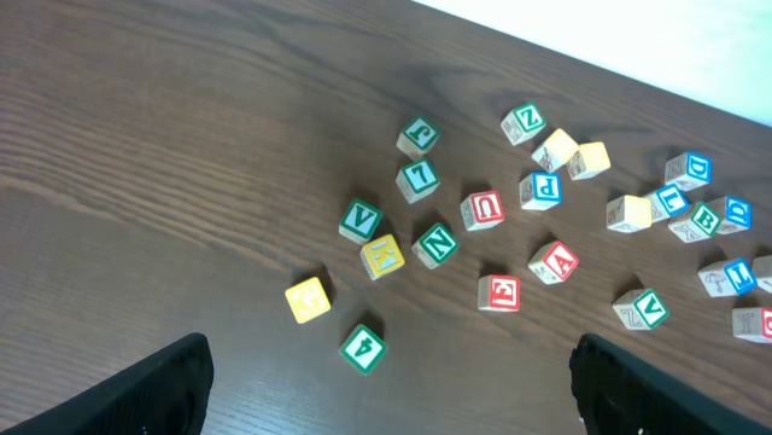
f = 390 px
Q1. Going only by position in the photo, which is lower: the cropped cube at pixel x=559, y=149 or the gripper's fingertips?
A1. The gripper's fingertips.

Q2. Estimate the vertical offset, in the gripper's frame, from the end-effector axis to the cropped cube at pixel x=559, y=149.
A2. 4.3 cm down.

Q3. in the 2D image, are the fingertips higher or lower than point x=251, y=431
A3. Higher.

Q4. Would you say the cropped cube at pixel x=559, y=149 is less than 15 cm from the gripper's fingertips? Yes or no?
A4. No.

